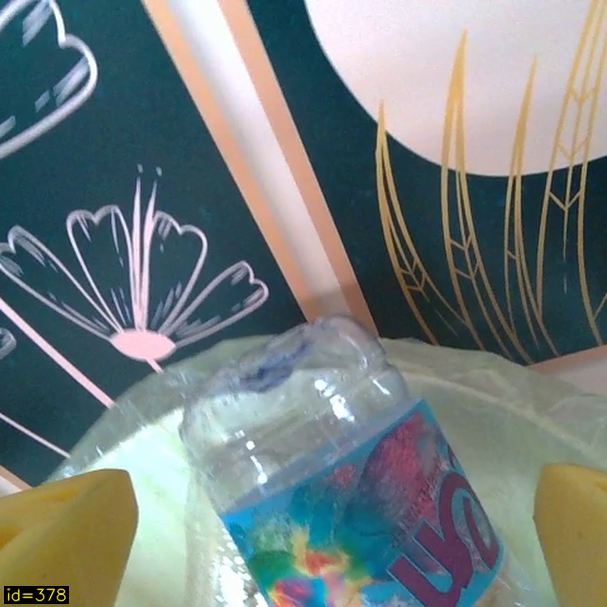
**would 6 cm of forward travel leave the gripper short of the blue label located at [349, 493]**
Nope

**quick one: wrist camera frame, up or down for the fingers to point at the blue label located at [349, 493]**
Looks like down.

